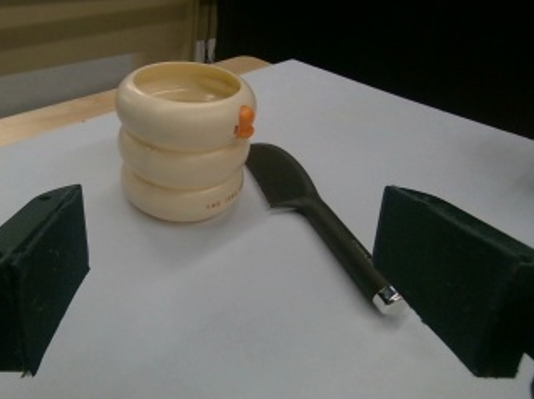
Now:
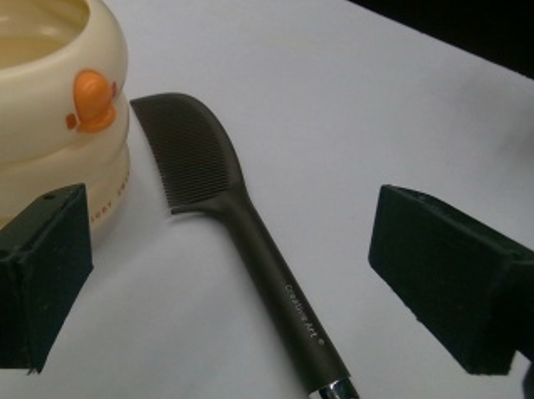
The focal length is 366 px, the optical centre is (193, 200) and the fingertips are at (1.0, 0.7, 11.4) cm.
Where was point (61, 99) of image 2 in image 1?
[231, 118]
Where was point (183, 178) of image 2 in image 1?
[276, 188]
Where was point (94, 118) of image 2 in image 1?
[246, 130]
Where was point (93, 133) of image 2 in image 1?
[243, 139]
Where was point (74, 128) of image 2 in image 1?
[236, 133]
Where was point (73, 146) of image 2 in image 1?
[227, 149]
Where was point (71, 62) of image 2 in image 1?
[237, 102]
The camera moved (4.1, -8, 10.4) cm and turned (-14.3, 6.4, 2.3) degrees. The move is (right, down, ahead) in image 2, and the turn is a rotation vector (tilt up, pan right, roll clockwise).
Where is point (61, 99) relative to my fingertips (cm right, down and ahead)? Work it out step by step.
Match in image 1: (231, 118)
Lens distortion: small
Without the rotation = (231, 118) rotated by (14.3, -6.4, -2.3) degrees = (186, 14)
Disparity in x = 186 - 61 = 125 px
Pixels from centre = 186 - 193 = -7 px
Depth = (focal length * move right - pixels from centre * move ahead) / disparity = (366 * 4.1 - (-7) * 10.4) / 125 = (1500.6 - (-72.8)) / 125 = 1573.4 / 125 = 12.6 cm
Right of the camera = (x - centre x) * depth / focal length = (61 - 193) * 12.6 / 366 = -4.5 cm
Down from the camera = (y - centre y) * depth / focal length = (99 - 200) * 12.6 / 366 = -3.5 cm
From the fingertips = (right, down, depth) - fingertips = (-4.5, -3.5, 12.6) - (1.0, 0.7, 11.4) = (-5.5, -4.2, 1.2) cm
Would the fingertips close on that exact spot? no
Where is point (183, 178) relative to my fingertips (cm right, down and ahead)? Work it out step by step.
Match in image 1: (276, 188)
Lens distortion: small
Without the rotation = (276, 188) rotated by (14.3, -6.4, -2.3) degrees = (234, 92)
Disparity in y = 92 - 178 = -86 px
Pixels from centre = 92 - 200 = -108 px
Depth = (focal length * move down - pixels from centre * move ahead) / disparity = (366 * (-8) - (-108) * 10.4) / (-86) = (-2928 - (-1123.2)) / (-86) = -1804.8 / (-86) = 21.0 cm
Right of the camera = (x - centre x) * depth / focal length = (183 - 193) * 21.0 / 366 = -0.6 cm
Down from the camera = (y - centre y) * depth / focal length = (178 - 200) * 21.0 / 366 = -1.3 cm
From the fingertips = (right, down, depth) - fingertips = (-0.6, -1.3, 21.0) - (1.0, 0.7, 11.4) = (-1.6, -2.0, 9.6) cm
Would the fingertips close on that exact spot? no
